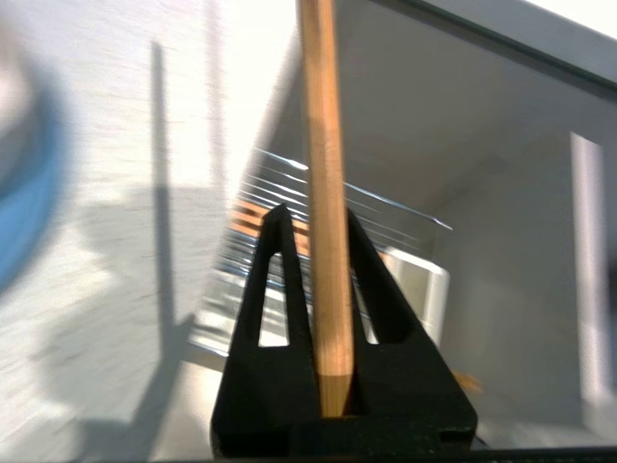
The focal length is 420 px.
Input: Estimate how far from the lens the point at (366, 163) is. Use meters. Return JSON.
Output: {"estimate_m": 0.712}
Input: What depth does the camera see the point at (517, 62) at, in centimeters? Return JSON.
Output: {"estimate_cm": 49.0}
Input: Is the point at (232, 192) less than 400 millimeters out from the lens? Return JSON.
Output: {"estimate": true}
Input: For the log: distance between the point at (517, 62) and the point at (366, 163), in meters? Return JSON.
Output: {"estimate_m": 0.272}
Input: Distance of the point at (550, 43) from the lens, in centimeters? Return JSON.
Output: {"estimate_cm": 43.9}
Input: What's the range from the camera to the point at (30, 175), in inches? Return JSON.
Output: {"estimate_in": 8.2}
